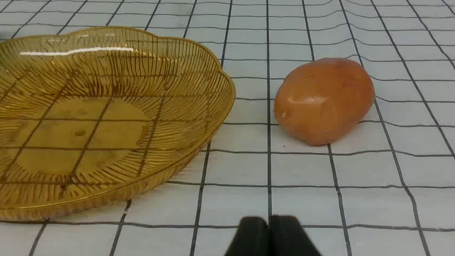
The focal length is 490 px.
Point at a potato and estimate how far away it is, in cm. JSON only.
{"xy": [324, 101], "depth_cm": 35.6}
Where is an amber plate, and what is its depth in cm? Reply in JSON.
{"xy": [200, 85], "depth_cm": 42.6}
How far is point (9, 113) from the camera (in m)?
0.42
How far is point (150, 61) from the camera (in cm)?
46.2
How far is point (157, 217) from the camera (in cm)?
31.9
